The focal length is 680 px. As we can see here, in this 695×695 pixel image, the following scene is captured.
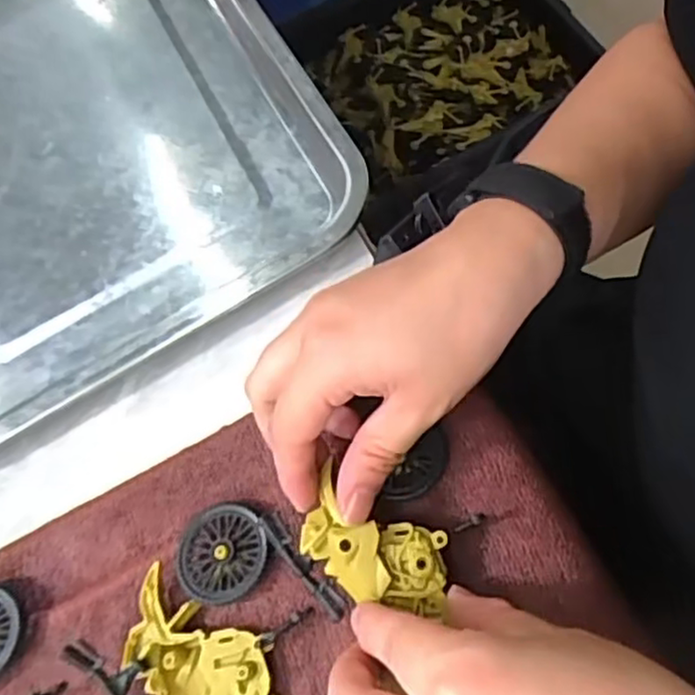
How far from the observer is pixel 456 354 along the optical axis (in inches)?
9.88

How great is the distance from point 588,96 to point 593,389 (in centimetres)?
18.2

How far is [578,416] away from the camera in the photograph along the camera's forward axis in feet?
1.349

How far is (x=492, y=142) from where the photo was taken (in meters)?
1.009

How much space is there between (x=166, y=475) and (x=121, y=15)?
29.8cm

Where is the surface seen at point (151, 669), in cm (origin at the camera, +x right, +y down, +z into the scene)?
(-7.0, 12.0, 30.7)

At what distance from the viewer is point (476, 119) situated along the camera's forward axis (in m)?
1.036

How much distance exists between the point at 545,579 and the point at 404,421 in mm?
89

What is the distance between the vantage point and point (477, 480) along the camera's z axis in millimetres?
301

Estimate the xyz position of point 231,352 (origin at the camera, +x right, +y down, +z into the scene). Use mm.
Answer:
(-53, -2, 358)

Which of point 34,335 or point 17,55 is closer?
point 34,335

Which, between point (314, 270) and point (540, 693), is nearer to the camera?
point (540, 693)

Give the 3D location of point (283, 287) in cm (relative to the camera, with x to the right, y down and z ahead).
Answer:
(-2.9, -3.4, 35.7)

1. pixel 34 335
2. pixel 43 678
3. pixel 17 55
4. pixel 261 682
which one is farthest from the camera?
pixel 17 55

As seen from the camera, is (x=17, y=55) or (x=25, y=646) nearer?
(x=25, y=646)

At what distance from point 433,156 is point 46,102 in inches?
27.53

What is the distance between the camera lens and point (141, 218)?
1.283 feet

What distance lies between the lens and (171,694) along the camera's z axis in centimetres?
30.4

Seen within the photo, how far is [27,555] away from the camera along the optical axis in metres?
0.349

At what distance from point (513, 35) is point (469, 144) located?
23.6cm

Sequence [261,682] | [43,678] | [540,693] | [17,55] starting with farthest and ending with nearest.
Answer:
[17,55] > [43,678] > [261,682] > [540,693]

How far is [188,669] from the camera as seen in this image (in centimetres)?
30.9

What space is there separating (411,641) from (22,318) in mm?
269
